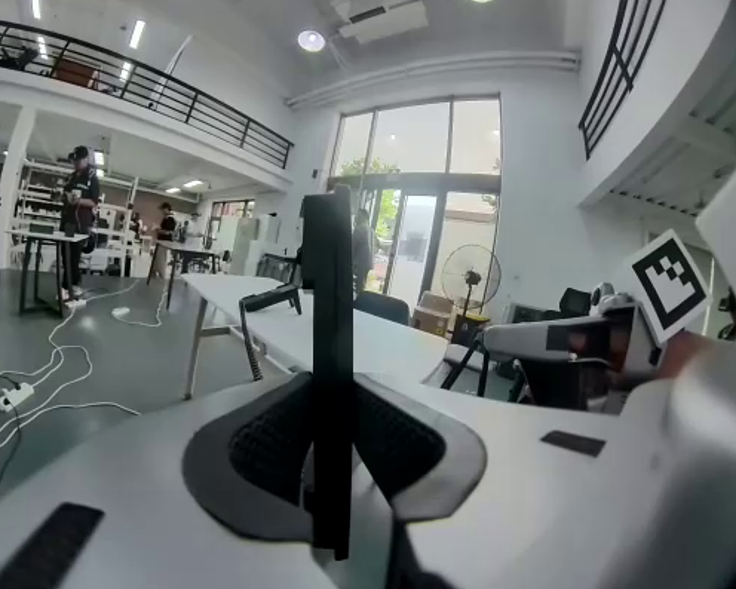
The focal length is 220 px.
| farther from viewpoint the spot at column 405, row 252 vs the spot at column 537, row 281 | The spot at column 405, row 252 |
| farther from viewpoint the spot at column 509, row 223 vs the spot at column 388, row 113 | The spot at column 388, row 113 |
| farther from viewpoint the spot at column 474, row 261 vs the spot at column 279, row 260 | The spot at column 279, row 260 |
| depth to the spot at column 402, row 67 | 10.0ft |
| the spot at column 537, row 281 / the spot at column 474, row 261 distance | 3.4ft |
